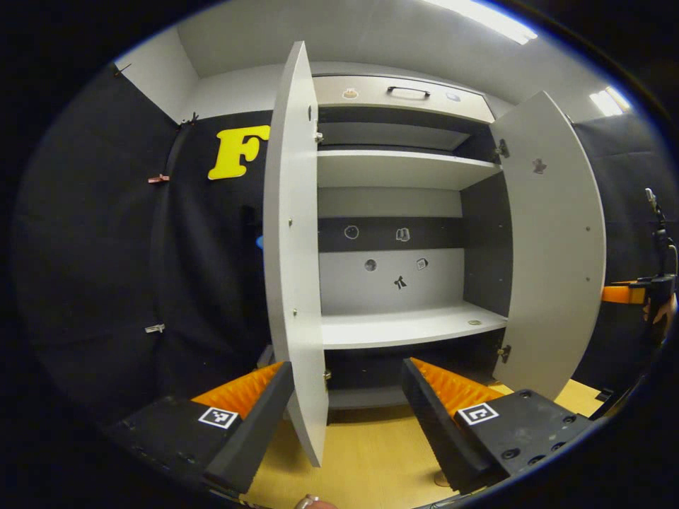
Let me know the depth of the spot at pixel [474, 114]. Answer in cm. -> 42.8
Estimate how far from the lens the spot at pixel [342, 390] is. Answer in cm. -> 51.0
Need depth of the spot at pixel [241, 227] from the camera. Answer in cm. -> 87.0
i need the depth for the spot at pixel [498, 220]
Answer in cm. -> 50.8
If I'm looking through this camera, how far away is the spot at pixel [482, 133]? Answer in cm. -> 48.0
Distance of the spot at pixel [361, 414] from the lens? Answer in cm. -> 52.4
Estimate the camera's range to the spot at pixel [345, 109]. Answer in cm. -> 46.3
